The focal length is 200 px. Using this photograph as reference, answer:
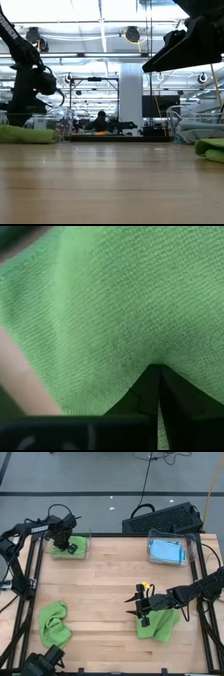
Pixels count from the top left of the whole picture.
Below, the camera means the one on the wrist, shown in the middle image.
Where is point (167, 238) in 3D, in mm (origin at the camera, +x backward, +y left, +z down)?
(-84, -24, -43)

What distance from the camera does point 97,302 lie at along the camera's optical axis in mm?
99

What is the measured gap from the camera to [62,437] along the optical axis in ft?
0.121

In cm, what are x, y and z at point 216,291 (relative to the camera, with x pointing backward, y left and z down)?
(-8.6, -4.8, -2.1)

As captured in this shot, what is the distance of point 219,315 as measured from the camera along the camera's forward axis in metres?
0.088

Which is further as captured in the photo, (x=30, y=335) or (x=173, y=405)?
(x=30, y=335)

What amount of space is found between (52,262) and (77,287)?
18 mm

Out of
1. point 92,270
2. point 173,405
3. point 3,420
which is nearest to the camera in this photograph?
point 173,405

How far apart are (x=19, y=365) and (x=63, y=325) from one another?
0.210 feet

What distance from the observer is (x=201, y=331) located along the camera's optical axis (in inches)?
3.61

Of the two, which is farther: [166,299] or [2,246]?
[2,246]

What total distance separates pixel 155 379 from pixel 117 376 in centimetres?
3.1

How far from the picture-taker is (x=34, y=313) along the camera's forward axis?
11.0 centimetres

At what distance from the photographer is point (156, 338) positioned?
0.324 ft

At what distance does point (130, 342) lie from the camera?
10.3 centimetres

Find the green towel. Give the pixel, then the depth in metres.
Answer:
(153, 358), 0.104 metres

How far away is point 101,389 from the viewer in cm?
11.6
